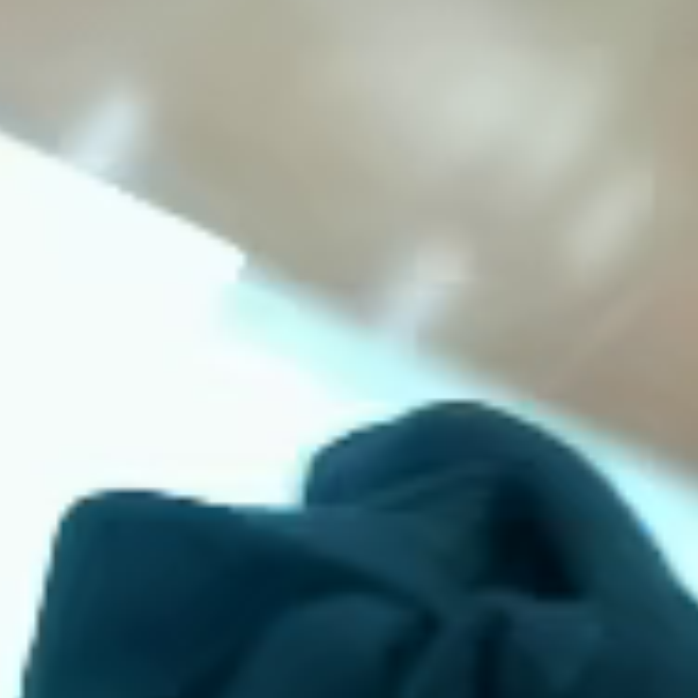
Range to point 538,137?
around 67.7 cm

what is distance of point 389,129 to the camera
around 69.5 cm

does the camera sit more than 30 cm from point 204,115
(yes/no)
yes

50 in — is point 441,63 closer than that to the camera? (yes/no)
yes

